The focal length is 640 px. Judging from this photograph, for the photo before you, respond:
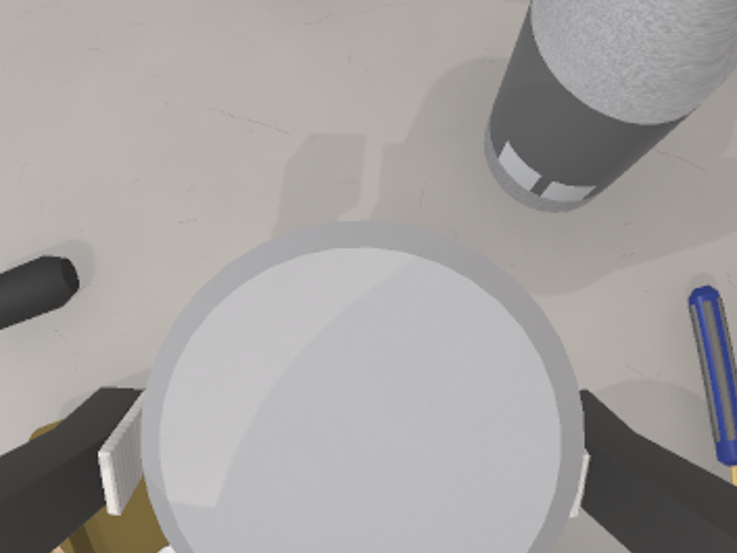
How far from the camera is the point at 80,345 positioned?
0.206 meters

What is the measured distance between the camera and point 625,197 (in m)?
0.206

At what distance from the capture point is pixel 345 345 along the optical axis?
6.9 centimetres

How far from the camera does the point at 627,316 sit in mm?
200

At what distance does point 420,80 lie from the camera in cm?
21.4

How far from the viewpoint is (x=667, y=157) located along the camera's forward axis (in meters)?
0.207

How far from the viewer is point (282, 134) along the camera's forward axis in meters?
0.213

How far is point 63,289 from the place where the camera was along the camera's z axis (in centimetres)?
19.4

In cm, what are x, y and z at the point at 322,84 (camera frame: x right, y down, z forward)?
(-1.6, -6.7, 21.5)
